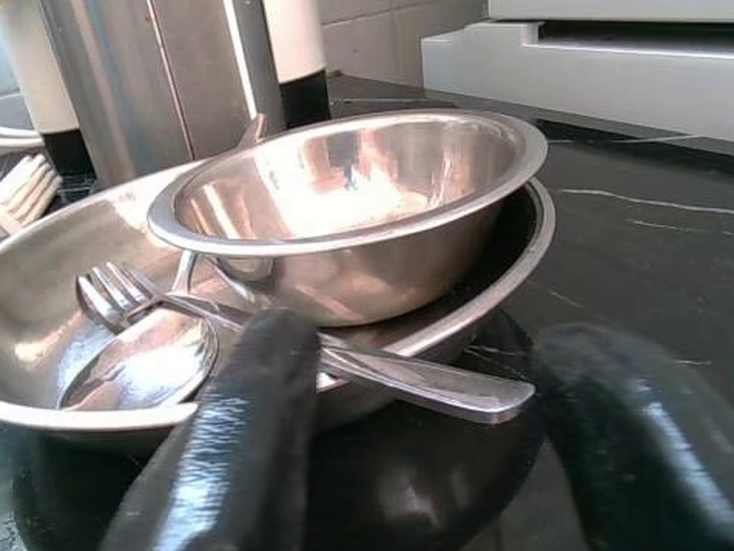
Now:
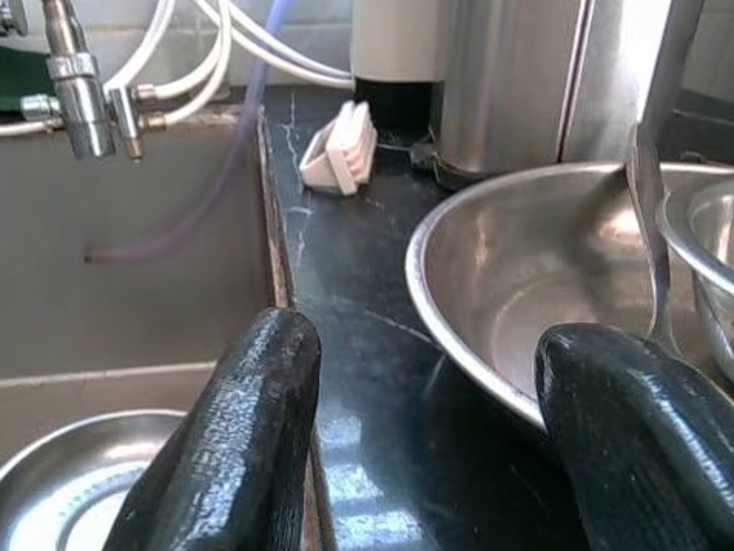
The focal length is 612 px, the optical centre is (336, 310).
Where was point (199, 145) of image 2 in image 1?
out of view
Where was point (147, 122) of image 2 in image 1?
out of view
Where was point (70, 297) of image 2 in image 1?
out of view
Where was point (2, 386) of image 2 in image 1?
out of view
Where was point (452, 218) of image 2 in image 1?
[37, 233]
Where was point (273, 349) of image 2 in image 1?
on the gripper
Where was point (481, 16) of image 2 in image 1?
[82, 57]
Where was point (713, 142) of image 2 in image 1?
hidden
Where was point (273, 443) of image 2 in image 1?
on the gripper
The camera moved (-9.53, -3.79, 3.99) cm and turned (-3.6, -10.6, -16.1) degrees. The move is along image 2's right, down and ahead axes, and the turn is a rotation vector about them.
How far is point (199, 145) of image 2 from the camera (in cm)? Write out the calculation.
In image 1: out of view, so can't triangulate
Estimated depth ≈ 45.7 cm
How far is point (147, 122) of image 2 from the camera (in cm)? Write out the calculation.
In image 1: out of view, so can't triangulate
Estimated depth ≈ 34.6 cm
